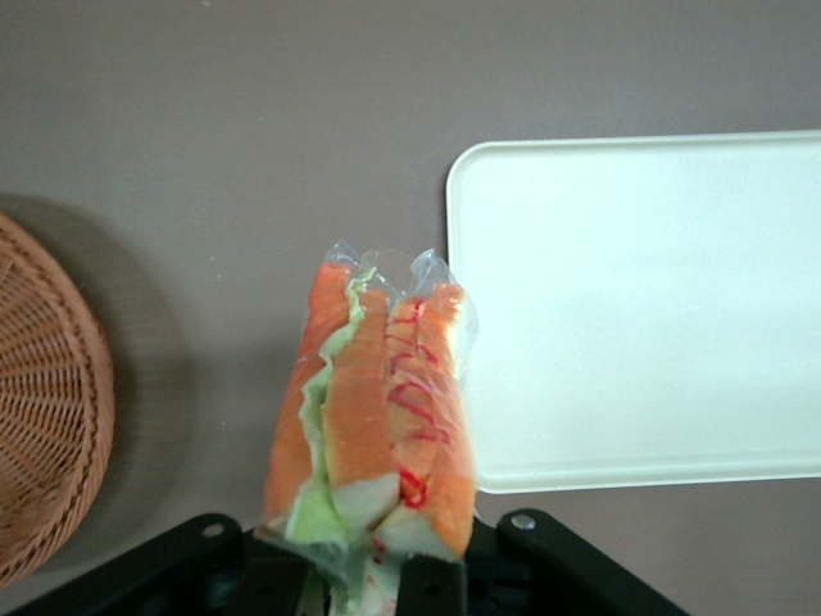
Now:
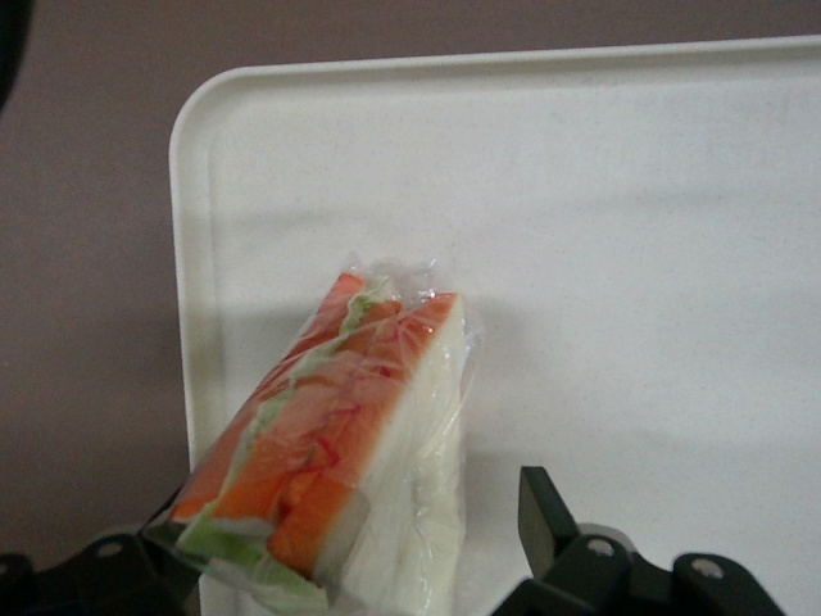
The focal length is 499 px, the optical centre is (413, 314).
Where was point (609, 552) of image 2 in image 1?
on the gripper
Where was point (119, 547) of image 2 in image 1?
on the gripper
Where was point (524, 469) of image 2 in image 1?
on the gripper
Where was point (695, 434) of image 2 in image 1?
[713, 328]
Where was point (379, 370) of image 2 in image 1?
moved
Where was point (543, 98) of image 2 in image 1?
[638, 158]
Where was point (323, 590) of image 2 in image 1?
moved
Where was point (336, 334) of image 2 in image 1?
moved
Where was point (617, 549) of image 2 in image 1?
on the gripper
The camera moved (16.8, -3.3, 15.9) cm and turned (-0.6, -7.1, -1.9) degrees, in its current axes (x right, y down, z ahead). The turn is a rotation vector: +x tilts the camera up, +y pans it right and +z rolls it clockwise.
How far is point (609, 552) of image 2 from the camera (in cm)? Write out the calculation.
Same point in image 1: it moves with the camera, so can't triangulate
Estimated depth ≈ 10.2 cm
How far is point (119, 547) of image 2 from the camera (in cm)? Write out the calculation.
Same point in image 1: it moves with the camera, so can't triangulate
Estimated depth ≈ 10.5 cm
